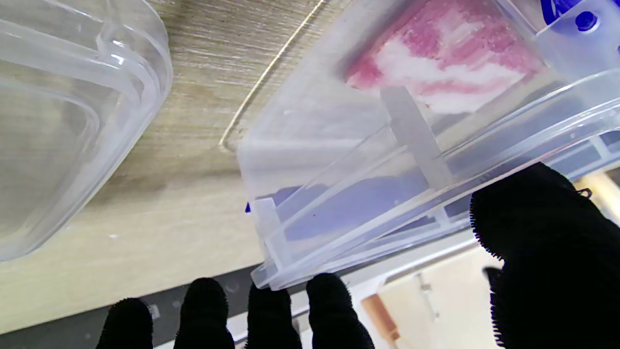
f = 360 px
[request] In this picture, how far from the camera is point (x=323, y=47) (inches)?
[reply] That's 5.0 inches.
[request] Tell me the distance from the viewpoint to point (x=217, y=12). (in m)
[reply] It's roughly 0.098 meters from the lens.
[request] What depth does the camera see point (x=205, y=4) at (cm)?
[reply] Looks like 9.4 centimeters.
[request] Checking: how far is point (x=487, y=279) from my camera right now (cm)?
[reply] Point (x=487, y=279) sits about 87.1 centimeters away.
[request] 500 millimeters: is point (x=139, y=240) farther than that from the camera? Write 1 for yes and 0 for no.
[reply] 0
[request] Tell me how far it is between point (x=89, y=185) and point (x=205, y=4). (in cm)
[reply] Looks like 9.6 centimeters.
